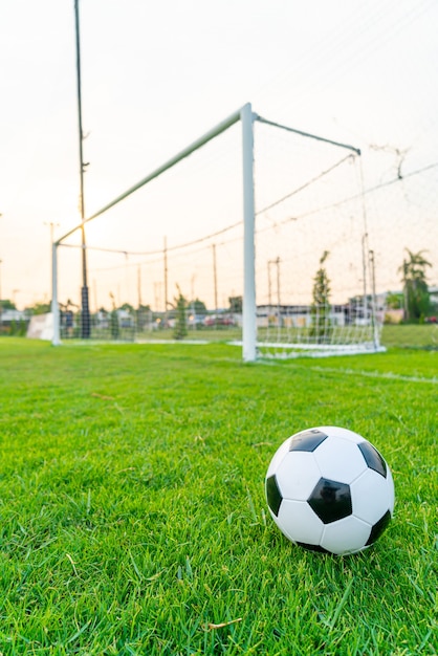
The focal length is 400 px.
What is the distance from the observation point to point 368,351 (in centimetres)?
709

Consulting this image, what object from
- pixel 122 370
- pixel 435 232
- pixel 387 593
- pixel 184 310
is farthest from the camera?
pixel 184 310

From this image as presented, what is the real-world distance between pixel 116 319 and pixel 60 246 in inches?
164

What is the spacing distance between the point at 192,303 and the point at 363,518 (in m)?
12.1

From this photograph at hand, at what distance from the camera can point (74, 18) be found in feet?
47.2

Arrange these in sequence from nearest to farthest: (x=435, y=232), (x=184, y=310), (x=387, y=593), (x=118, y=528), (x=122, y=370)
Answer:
(x=387, y=593)
(x=118, y=528)
(x=122, y=370)
(x=435, y=232)
(x=184, y=310)

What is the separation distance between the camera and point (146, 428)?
2.35 m

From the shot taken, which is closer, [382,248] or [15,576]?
[15,576]

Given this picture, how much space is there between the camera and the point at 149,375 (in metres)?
4.70

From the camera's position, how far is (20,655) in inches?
29.1

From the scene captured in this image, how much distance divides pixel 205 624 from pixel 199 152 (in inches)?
287

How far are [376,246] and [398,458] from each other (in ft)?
21.0

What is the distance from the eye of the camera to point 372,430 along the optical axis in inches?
84.7

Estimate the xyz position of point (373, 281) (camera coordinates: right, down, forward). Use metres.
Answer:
(2.93, -0.88, 7.51)

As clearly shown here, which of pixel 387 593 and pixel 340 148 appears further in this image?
pixel 340 148

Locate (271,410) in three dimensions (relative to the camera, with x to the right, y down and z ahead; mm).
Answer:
(360, 559, 2691)

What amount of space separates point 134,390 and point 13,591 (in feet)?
9.09

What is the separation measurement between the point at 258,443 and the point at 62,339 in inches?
655

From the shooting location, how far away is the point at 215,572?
967 millimetres

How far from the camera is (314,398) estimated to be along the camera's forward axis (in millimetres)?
3057

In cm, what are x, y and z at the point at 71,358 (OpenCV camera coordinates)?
(-271, 57, 730)

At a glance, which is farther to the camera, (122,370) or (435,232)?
(435,232)

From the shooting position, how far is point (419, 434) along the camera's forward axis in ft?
6.84
